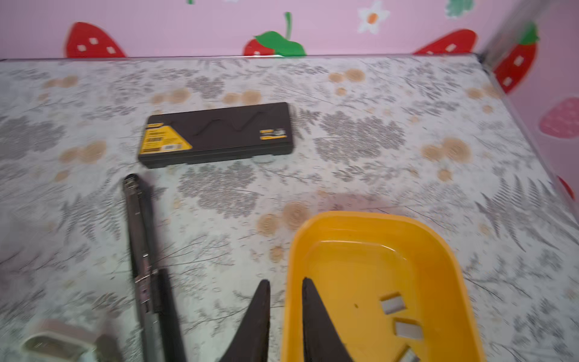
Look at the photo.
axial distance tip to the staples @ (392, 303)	8.2 cm
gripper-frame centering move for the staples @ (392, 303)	12.4 cm right and 13.9 cm down
